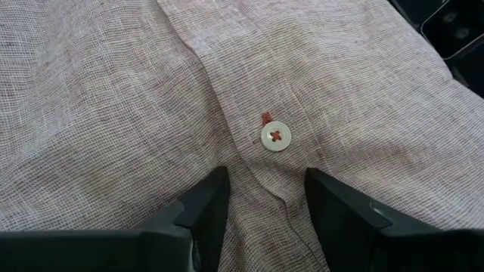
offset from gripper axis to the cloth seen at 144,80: left by 5.6 cm, then up by 4.2 cm
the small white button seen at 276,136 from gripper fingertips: 2.1 cm
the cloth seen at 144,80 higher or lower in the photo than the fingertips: higher
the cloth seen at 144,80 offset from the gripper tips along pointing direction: 1.7 cm
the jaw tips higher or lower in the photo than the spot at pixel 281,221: higher
